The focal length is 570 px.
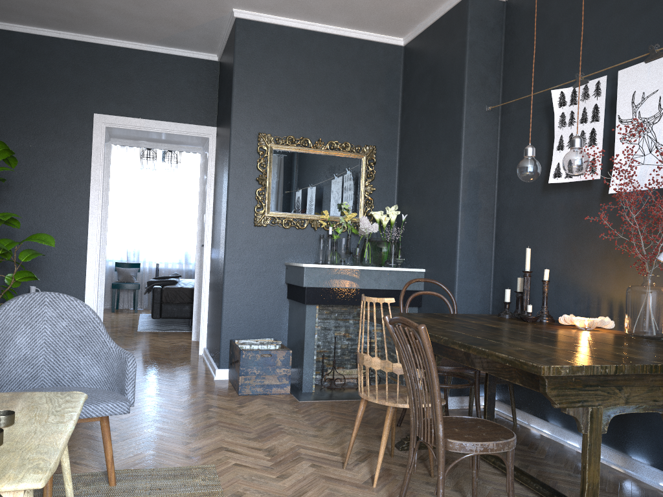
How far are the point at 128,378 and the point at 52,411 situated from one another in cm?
78

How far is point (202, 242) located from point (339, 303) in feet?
9.13

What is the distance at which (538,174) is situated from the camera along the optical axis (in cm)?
271

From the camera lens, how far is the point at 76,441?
3.01 metres

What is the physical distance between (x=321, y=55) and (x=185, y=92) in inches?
61.4

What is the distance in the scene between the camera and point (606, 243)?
3144 mm

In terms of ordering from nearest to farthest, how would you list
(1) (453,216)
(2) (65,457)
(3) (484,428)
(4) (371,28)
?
(2) (65,457), (3) (484,428), (1) (453,216), (4) (371,28)

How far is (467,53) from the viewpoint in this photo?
408 centimetres

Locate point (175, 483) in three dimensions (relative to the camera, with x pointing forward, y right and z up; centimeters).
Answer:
(250, -68, -99)

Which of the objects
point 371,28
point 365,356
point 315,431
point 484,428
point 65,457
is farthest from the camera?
point 371,28

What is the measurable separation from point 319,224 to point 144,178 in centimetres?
600

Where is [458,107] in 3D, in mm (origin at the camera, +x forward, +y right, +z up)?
(4154, 921, 1085)

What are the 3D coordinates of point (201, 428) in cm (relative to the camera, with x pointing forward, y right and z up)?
(332, -75, -99)

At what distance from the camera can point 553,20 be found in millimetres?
3658

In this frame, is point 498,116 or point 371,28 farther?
point 371,28

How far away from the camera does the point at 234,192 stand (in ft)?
15.4

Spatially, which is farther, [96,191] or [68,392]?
[96,191]

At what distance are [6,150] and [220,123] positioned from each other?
188 cm

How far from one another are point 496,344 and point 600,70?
1.84m

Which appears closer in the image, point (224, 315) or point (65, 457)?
point (65, 457)

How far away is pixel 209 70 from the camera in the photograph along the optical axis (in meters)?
5.73

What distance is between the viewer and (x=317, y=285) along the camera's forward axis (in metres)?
4.28

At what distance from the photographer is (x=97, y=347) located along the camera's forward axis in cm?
252
